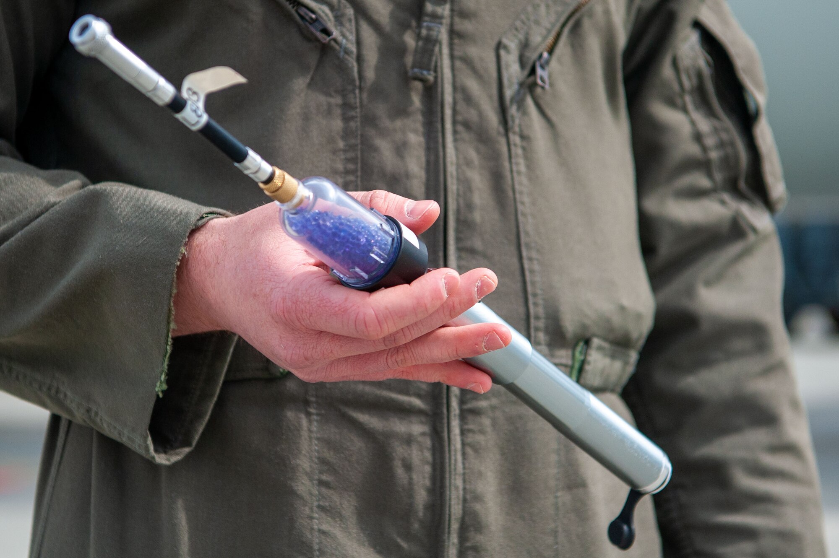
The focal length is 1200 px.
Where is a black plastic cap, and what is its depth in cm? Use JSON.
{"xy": [402, 260], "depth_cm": 58.9}
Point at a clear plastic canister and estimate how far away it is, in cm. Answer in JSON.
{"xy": [342, 233], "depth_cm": 57.5}
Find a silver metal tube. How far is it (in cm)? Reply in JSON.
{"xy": [570, 408], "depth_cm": 68.6}
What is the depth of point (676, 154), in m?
0.882
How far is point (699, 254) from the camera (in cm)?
90.3
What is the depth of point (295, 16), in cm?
70.0
